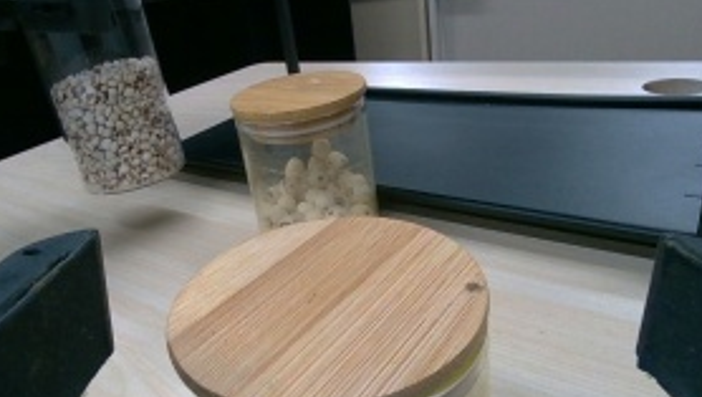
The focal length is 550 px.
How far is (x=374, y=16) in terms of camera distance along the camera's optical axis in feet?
8.180

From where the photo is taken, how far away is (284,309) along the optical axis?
12.6cm

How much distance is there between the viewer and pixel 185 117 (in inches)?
26.94

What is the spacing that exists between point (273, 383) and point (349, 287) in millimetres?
33

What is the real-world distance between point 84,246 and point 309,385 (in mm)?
49

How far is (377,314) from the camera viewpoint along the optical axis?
12.2cm

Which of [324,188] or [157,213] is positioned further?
[157,213]

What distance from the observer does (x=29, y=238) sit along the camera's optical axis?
0.410 metres

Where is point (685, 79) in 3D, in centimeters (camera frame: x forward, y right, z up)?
(56.4, 33.1, 11.7)

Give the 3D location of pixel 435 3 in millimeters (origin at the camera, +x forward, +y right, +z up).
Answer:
(2291, 343, 797)

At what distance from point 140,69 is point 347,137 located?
0.499 feet

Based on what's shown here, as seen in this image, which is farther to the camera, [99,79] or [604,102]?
[604,102]

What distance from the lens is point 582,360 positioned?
0.235 meters

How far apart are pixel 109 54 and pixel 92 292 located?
28.5 centimetres

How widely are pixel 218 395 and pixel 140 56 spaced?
294 mm

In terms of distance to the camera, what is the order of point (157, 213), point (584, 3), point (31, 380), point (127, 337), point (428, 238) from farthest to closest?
point (584, 3), point (157, 213), point (127, 337), point (428, 238), point (31, 380)

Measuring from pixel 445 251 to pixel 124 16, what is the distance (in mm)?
281

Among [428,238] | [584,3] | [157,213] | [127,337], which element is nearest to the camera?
[428,238]

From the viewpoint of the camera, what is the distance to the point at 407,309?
0.122 meters

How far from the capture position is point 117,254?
0.371m

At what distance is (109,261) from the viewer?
0.362m

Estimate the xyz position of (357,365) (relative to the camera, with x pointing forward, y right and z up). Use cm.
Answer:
(10.9, 0.1, -3.3)

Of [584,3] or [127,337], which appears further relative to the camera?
[584,3]
